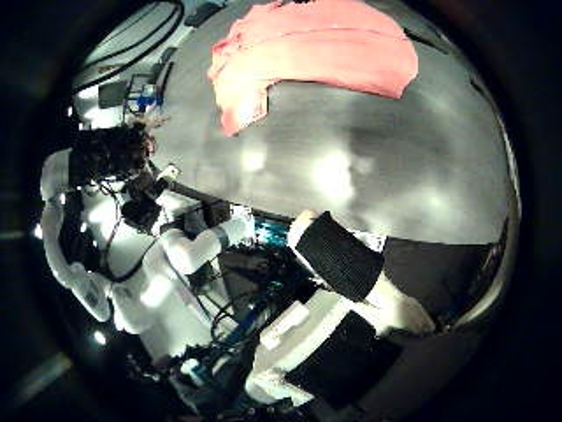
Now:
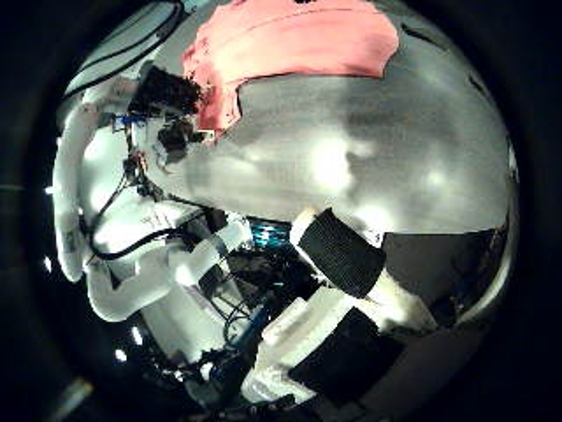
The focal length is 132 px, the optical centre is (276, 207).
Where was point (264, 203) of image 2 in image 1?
[272, 198]
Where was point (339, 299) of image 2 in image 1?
[337, 302]
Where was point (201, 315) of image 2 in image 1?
[185, 311]
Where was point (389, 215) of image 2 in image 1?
[389, 221]
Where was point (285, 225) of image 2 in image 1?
[286, 224]
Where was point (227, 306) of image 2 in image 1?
[213, 306]
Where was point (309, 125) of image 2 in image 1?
[327, 131]
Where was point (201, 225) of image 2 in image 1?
[198, 219]
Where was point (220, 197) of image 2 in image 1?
[229, 189]
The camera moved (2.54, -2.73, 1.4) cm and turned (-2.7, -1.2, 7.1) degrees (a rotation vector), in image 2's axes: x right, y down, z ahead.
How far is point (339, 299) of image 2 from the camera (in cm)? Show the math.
In image 1: (337, 302)
Lens distortion: too large to triangulate
Depth by eye ≈ 23.3 cm
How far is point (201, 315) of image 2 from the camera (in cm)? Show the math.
In image 1: (185, 311)
Lens distortion: too large to triangulate
Depth by eye ≈ 342.9 cm
